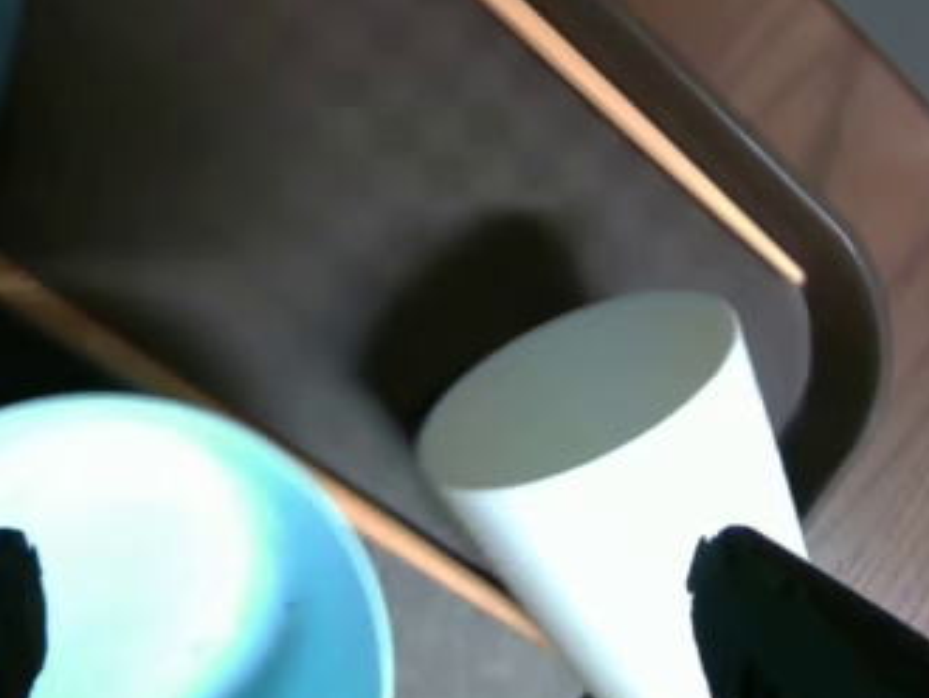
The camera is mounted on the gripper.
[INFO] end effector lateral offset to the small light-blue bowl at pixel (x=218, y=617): Left by 3.6 centimetres.
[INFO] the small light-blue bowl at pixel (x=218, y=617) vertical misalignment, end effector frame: Down by 10.7 centimetres.
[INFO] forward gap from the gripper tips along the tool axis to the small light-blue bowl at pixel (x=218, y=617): 9.2 centimetres.
